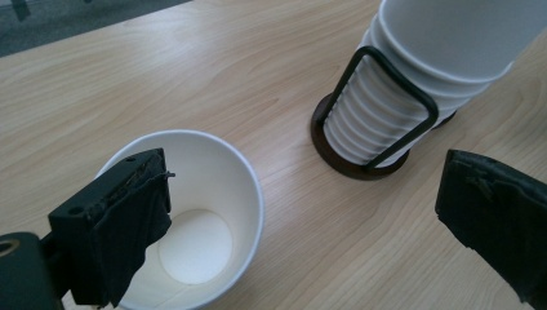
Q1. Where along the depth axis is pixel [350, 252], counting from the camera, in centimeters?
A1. 24.6

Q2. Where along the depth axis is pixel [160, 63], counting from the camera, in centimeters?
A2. 31.0

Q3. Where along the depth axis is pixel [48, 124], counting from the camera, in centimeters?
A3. 25.9

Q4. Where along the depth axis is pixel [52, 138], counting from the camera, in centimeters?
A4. 25.3

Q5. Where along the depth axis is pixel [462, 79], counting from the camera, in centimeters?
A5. 16.1

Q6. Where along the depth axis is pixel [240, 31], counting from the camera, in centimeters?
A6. 35.2

